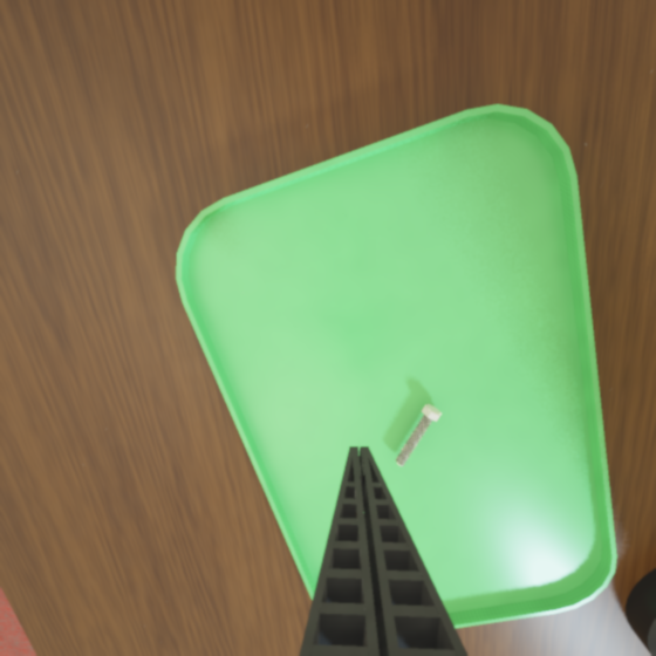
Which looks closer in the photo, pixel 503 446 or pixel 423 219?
pixel 423 219

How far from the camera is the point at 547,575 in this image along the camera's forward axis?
0.21 m

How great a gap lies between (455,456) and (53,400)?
0.26 meters

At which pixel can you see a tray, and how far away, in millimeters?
[408,326], 169 millimeters

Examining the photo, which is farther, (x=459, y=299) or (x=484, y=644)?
(x=484, y=644)

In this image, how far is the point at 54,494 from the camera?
0.22m

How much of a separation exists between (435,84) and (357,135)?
0.04 m

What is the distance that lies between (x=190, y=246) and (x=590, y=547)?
311 millimetres

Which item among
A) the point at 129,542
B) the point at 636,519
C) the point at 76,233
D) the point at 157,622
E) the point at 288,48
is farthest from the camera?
the point at 157,622

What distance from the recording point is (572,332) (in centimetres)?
16.5

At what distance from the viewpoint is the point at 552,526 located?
7.81 inches

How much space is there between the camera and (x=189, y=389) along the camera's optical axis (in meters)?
0.19

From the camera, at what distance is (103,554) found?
230 mm

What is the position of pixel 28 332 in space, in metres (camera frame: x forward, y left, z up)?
(0.186, 0.181, -0.002)

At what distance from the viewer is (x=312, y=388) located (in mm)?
182

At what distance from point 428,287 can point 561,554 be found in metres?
0.20

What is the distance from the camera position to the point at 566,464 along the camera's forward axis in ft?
0.61

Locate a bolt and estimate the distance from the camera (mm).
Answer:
(417, 432), 178 mm

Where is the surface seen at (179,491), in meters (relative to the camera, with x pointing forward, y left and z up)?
(0.211, 0.102, -0.113)
